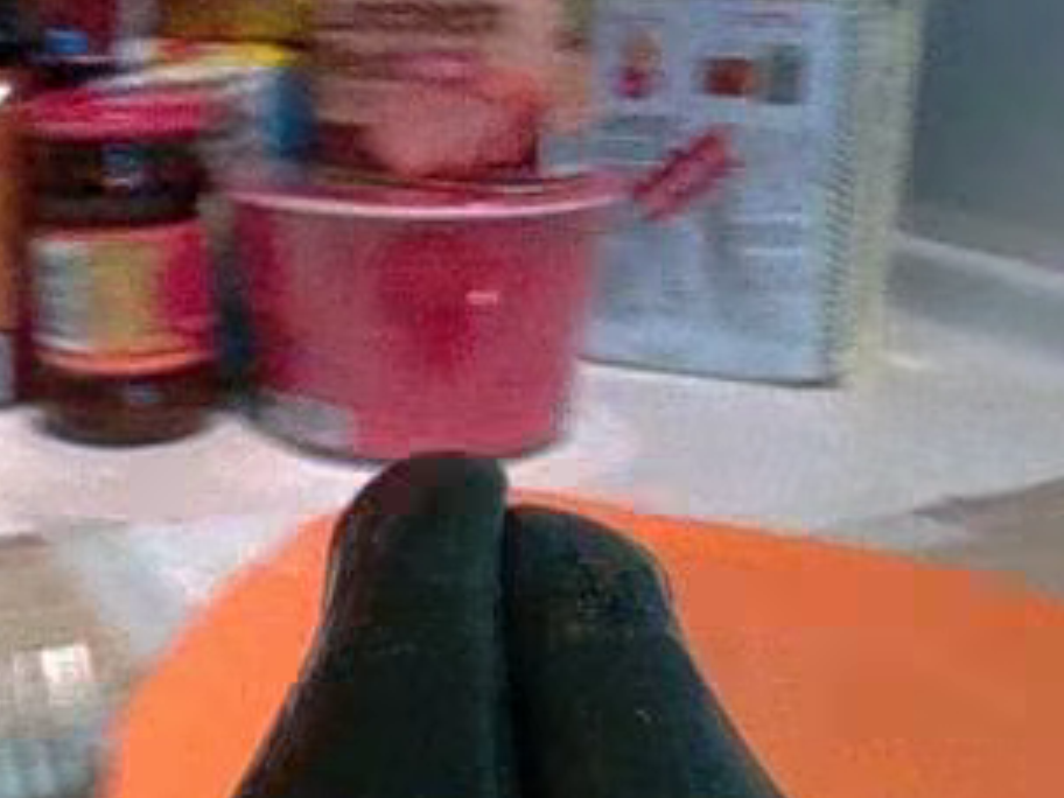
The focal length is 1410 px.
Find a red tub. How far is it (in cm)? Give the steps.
Position in the image: (418, 320)
Edge pixels: (255, 326), (587, 319)
Span in the image = √((587 - 255)² + (326 - 319)²) = 332 px
Real span ≈ 10.6 cm
Depth = focal length · real span / span in the image = 1410 · 10.6 / 332 = 45.0 cm
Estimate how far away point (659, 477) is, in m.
0.437
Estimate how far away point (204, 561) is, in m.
0.375
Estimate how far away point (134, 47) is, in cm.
48.2
